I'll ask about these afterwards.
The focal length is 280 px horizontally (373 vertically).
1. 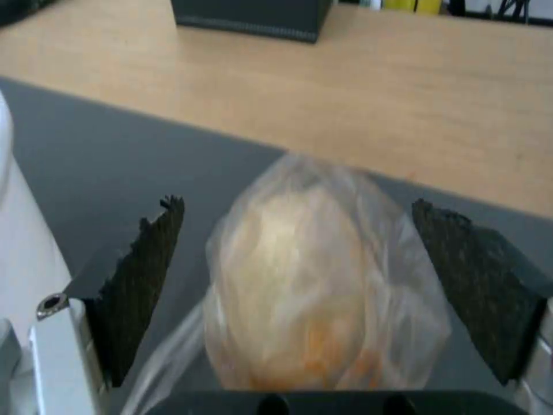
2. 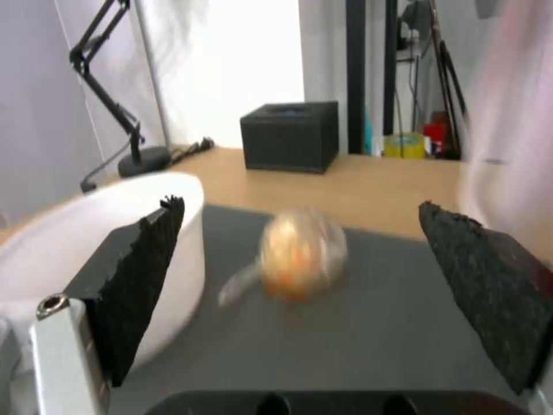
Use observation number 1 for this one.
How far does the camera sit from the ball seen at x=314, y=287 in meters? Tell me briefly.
About 0.117m.
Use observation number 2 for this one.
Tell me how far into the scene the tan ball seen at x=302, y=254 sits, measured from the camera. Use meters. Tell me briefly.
Somewhere near 0.331m.
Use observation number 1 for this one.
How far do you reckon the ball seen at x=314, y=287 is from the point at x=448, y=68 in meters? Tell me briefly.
Approximately 0.290m.
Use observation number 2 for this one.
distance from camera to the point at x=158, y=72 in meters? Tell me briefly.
0.934m from the camera.
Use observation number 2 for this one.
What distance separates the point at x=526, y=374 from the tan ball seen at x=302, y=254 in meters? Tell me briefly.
About 0.261m.
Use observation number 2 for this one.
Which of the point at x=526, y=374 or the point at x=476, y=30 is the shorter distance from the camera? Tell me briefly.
The point at x=526, y=374.
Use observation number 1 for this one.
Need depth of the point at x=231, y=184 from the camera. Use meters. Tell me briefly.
Somewhere near 0.224m.
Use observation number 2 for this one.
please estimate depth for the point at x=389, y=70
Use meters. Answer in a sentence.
It's about 1.177m away.
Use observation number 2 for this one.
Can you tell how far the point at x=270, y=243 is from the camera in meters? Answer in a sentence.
The camera is 0.351m from the point at x=270, y=243.
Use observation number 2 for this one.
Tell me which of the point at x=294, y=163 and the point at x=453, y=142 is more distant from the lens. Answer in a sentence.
It's the point at x=453, y=142.
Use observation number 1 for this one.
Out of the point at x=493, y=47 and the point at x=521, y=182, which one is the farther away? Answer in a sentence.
The point at x=493, y=47 is deeper.
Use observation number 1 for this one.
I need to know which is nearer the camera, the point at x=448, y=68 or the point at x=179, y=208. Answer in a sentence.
The point at x=179, y=208 is nearer the lens.
